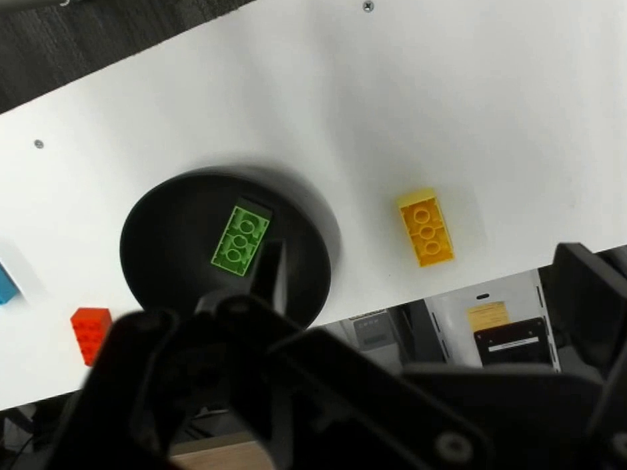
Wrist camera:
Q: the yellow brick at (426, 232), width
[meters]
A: 0.033 meters
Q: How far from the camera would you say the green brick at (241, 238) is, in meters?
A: 0.435 meters
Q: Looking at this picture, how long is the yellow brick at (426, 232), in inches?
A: 2.6 inches
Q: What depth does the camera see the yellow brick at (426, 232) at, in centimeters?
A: 42.4 centimeters
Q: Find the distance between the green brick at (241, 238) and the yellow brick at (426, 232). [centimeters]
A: 16.2 centimeters
